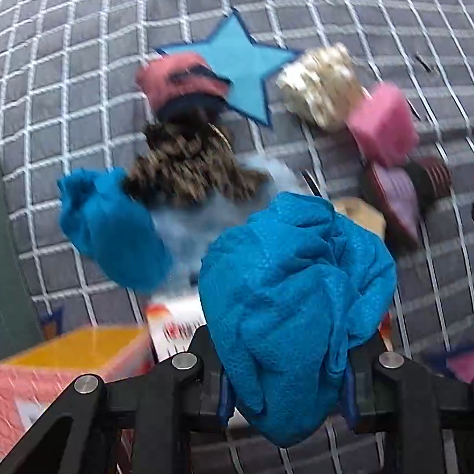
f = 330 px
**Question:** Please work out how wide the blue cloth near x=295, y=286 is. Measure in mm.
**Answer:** ~43 millimeters.

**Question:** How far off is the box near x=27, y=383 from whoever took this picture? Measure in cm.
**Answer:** ~9.0 centimeters.

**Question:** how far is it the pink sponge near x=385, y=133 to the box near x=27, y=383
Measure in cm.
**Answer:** ~25.4 centimeters.

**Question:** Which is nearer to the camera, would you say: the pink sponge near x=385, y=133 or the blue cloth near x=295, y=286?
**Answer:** The blue cloth.

